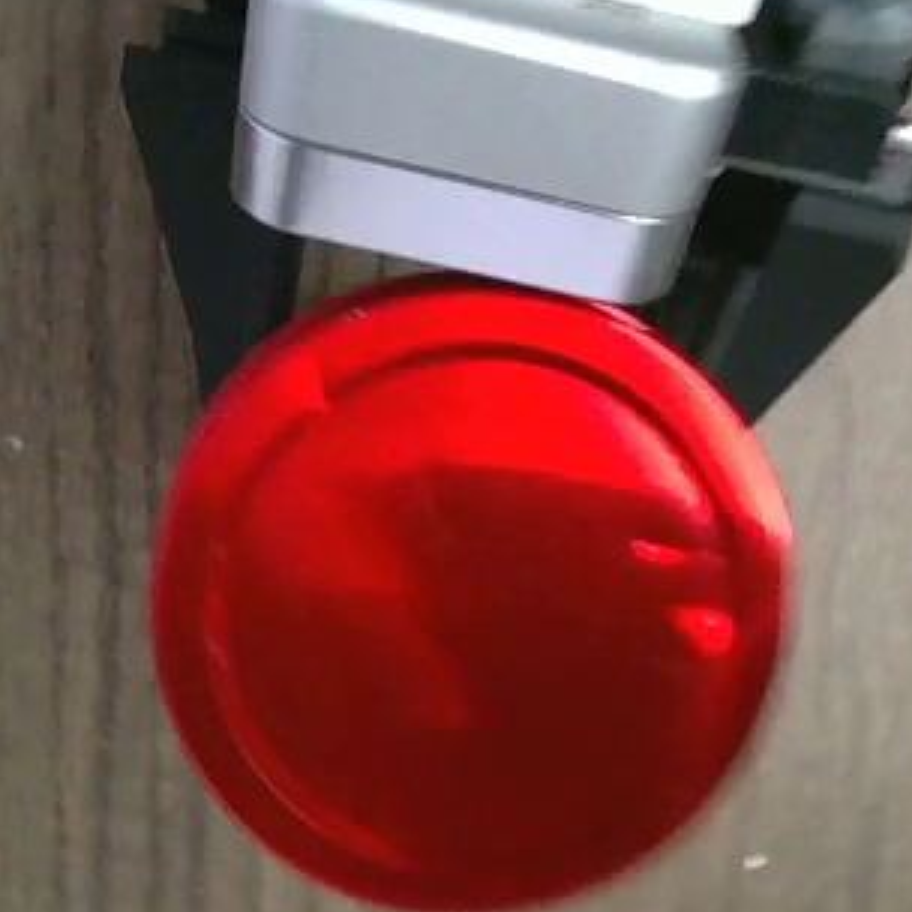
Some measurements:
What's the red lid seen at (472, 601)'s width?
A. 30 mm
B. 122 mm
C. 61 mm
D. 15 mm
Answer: C. 61 mm
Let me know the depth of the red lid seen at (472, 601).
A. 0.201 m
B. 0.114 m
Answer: B. 0.114 m
